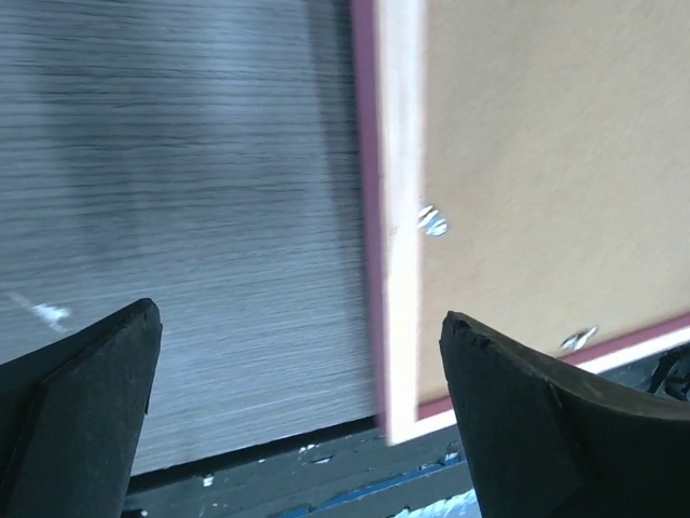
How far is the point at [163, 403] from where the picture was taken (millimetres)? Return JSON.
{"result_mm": 199}
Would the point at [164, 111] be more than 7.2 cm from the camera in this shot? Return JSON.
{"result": true}
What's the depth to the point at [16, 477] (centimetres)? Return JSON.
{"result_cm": 7.0}
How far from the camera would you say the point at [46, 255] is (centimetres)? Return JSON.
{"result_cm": 14.7}
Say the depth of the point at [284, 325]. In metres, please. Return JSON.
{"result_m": 0.207}
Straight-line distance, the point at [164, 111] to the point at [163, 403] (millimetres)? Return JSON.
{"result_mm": 126}
